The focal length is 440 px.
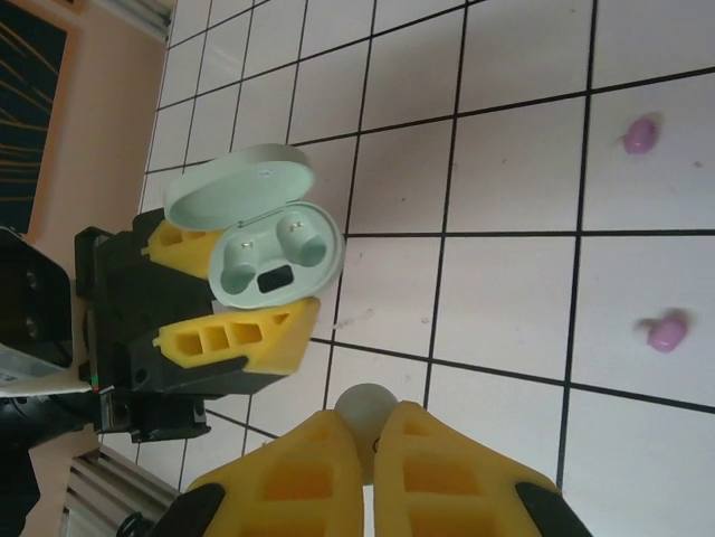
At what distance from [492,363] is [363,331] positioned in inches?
4.56

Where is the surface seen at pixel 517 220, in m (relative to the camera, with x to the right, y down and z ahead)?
(0.117, -0.038, 0.321)

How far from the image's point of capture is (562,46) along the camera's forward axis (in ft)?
1.05

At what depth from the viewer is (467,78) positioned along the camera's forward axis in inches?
14.26

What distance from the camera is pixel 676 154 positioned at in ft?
0.88

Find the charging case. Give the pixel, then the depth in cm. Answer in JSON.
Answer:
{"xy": [274, 261], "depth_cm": 17.7}

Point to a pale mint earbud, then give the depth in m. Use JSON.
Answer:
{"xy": [365, 406], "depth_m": 0.089}

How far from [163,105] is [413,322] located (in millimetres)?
545

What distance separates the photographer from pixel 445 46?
1.248ft

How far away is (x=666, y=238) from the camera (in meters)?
0.27

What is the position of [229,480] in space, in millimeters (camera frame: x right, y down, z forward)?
(-19, 30, 64)

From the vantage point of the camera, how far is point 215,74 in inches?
23.28

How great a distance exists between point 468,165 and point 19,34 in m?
0.66

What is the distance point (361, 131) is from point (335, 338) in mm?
197

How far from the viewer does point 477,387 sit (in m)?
0.32

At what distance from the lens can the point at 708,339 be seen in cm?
24.6

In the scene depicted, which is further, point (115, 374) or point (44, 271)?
point (115, 374)

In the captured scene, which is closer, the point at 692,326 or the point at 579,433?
the point at 692,326

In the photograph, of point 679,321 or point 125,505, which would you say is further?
point 125,505
